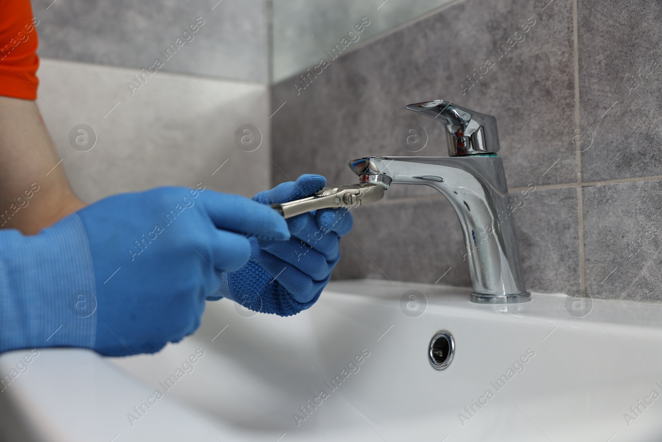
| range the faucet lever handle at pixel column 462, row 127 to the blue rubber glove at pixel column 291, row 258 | 17 cm |
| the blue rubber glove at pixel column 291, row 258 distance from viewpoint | 56 cm |
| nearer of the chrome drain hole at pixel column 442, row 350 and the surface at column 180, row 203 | the surface at column 180, row 203 |
